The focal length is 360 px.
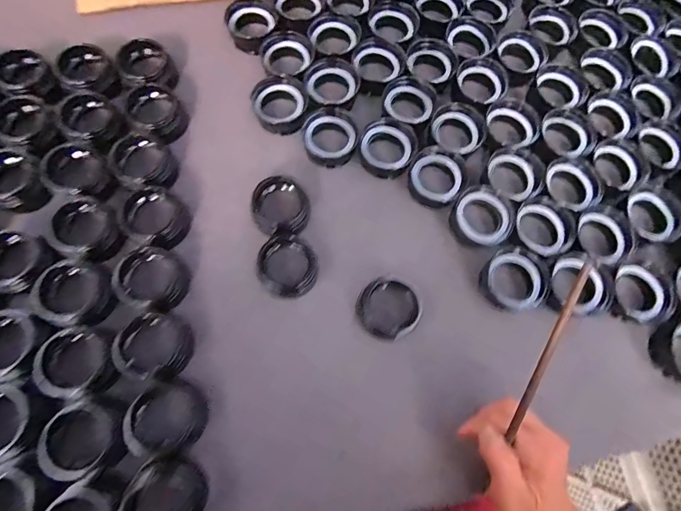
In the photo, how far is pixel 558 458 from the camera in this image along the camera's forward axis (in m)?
0.29

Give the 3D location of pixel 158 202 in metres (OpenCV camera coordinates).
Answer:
(-0.203, -0.059, 0.400)

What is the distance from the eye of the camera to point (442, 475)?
0.35m

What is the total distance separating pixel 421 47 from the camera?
461 millimetres

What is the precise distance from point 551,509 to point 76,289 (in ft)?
1.56

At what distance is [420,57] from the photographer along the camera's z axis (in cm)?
46.8

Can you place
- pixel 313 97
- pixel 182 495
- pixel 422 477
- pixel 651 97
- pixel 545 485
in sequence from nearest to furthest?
pixel 545 485, pixel 182 495, pixel 422 477, pixel 313 97, pixel 651 97

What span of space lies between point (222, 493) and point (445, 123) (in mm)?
476

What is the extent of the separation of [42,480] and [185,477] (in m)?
0.12

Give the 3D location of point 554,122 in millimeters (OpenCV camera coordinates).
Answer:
(268, -166, 450)

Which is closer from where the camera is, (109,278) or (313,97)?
(109,278)

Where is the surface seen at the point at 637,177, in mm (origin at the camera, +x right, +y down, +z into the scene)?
(364, -96, 440)

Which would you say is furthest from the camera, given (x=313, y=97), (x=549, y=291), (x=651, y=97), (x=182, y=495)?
(x=651, y=97)

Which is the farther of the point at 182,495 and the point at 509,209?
the point at 509,209

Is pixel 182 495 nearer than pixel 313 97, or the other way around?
pixel 182 495

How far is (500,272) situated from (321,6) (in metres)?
0.42

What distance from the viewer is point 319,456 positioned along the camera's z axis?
0.36m

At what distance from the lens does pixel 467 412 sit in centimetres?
36.5

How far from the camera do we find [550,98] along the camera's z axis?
0.48 metres

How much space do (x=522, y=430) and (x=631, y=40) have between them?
0.55 m

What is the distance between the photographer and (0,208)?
404 mm

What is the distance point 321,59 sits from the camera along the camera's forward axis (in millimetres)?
456

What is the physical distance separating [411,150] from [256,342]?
0.28 m
